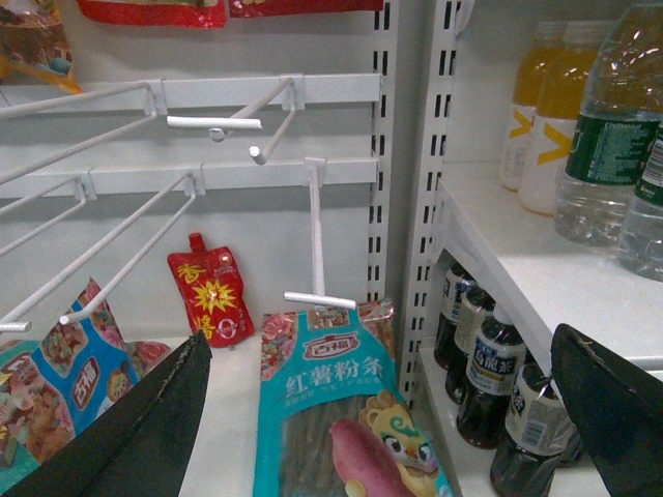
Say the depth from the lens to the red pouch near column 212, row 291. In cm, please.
About 59.5 cm from the camera.
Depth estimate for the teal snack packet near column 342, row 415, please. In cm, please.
45.7 cm, roughly.
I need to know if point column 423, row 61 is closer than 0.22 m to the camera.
Nope.
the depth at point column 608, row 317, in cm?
It's roughly 30.1 cm from the lens.
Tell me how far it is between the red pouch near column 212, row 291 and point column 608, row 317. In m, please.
0.479 m or so.
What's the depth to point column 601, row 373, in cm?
8.3 cm, roughly.
